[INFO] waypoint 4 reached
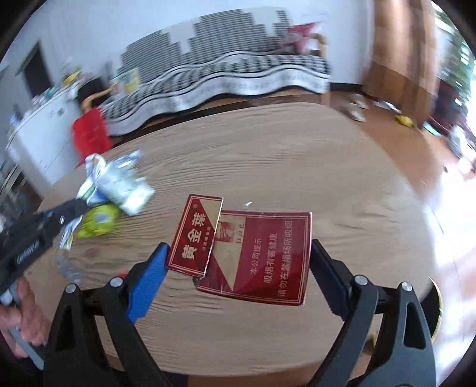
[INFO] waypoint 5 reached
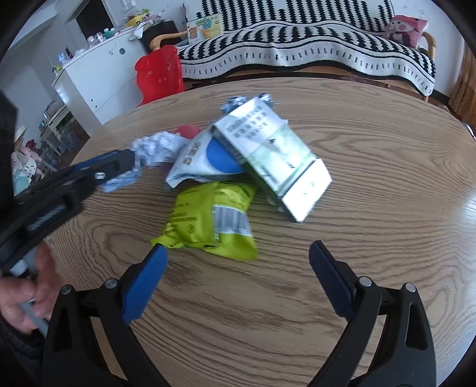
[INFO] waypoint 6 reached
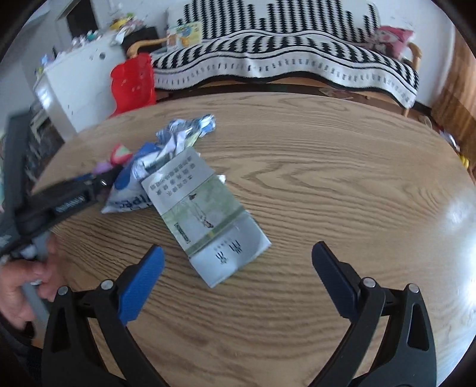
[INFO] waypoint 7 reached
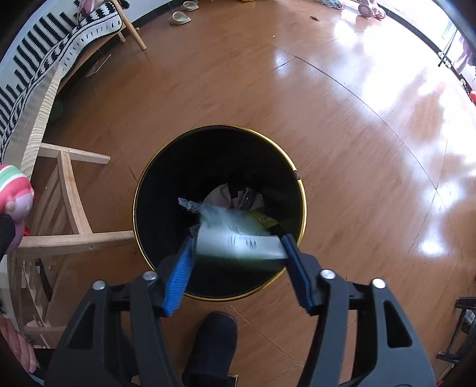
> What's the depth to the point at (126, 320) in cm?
44.6 cm.
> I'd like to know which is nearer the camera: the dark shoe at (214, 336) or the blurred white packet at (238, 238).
The blurred white packet, it seems.
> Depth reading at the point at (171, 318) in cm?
43.4 cm from the camera.
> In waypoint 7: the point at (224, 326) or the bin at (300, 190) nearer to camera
The closer one is the bin at (300, 190).
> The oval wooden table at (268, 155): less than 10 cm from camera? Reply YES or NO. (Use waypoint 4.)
NO
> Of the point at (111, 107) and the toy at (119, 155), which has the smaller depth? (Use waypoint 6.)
The nearer one is the toy at (119, 155).
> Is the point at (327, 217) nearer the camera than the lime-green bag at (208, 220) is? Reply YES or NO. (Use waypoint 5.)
NO
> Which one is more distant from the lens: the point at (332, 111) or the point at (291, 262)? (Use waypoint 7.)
The point at (332, 111) is the more distant one.
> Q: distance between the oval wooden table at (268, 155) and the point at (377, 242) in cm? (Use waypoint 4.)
approx 22.2 cm
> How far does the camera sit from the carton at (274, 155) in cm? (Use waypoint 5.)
Estimated at 13.3 cm.
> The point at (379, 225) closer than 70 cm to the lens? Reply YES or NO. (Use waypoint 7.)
YES
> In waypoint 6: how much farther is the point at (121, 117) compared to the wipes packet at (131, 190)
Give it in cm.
That's about 20.4 cm.
